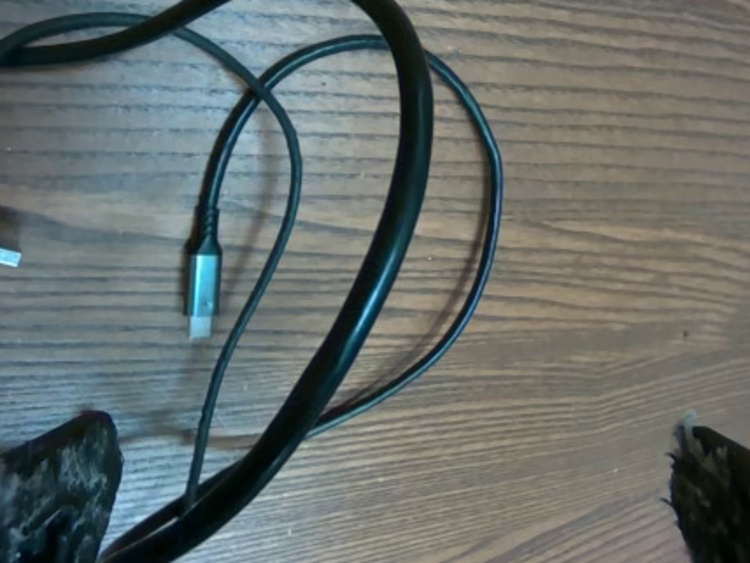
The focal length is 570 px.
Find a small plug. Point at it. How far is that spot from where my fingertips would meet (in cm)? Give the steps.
Where the fingertips would meet: pixel (398, 450), depth ≈ 9.5 cm
Small plug: pixel (202, 300), depth ≈ 18.8 cm
Ahead = object depth − fingertip depth = 18.8 − 9.5 = 9.3 cm
Right of the fingertips ≈ -6.6 cm
Down from the fingertips ≈ -1.6 cm
Distance = √(ahead² + right² + down²) = √(9.3² + (-6.6)² + (-1.6)²) = 11.5 cm
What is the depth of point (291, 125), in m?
0.191
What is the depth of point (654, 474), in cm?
34.6
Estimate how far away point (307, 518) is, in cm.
23.2
